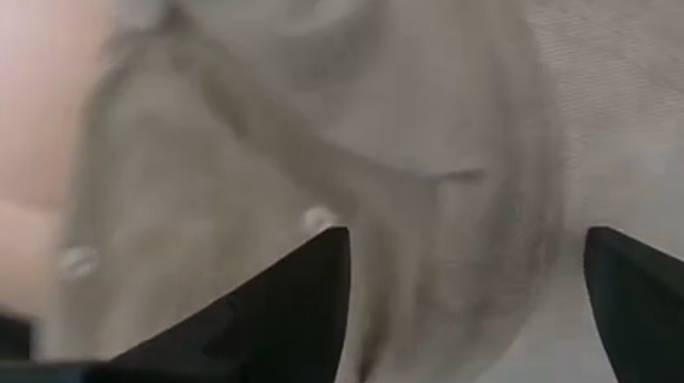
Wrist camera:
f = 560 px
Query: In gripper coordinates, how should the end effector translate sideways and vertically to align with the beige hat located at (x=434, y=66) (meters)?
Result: 0.01 to the left; 0.03 up
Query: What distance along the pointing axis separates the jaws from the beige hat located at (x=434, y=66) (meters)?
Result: 0.03
